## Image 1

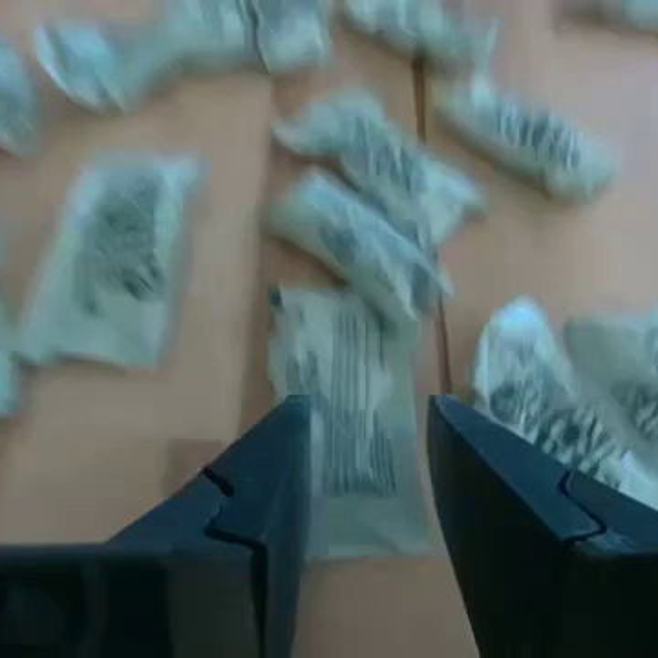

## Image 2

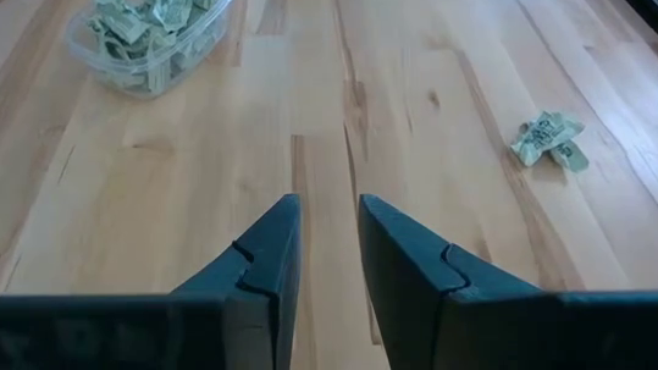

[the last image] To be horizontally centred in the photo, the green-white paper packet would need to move left.
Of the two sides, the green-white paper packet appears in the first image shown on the left.
